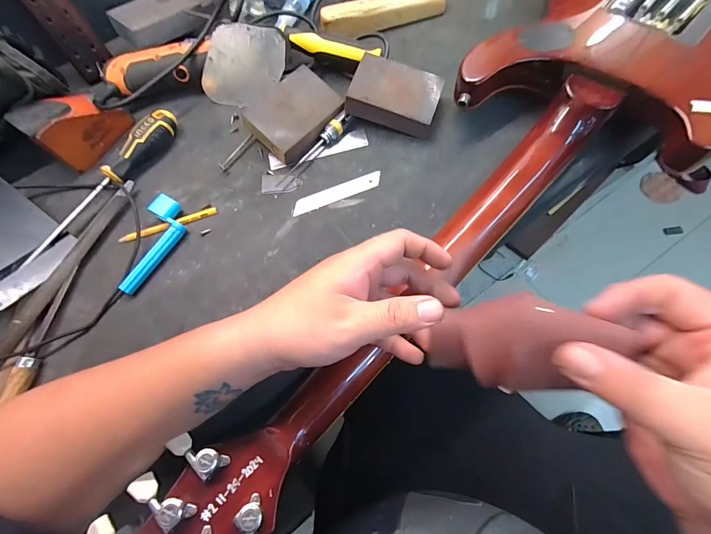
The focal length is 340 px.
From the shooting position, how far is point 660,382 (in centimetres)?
16.1

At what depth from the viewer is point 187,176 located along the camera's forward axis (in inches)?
16.39

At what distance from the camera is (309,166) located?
0.41 meters

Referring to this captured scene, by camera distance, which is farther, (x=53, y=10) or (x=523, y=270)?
(x=523, y=270)

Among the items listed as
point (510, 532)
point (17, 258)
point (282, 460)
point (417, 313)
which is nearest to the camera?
point (417, 313)

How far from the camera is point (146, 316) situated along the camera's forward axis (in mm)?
352

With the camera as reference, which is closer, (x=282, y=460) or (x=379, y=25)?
(x=282, y=460)

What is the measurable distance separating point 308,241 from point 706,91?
0.40 metres

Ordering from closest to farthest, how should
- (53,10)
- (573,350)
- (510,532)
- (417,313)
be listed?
1. (573,350)
2. (417,313)
3. (510,532)
4. (53,10)

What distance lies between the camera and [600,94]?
0.35m

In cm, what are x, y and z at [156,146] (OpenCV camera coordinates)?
(-24.4, -14.8, 42.1)

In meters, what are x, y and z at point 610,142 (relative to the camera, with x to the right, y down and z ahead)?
(0.284, -0.138, 0.381)

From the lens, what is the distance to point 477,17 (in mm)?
481

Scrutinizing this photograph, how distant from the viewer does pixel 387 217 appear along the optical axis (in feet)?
1.22

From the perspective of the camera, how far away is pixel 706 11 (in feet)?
1.19

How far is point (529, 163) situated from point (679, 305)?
220 mm

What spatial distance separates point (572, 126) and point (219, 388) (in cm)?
41.3

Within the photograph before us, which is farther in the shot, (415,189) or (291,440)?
(415,189)

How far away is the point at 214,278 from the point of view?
1.178 feet

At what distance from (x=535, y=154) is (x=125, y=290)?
450mm

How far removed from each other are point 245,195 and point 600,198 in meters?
1.23

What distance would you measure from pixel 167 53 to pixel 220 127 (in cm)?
11.7

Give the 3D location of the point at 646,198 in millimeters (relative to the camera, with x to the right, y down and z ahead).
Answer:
(987, -232, 1162)
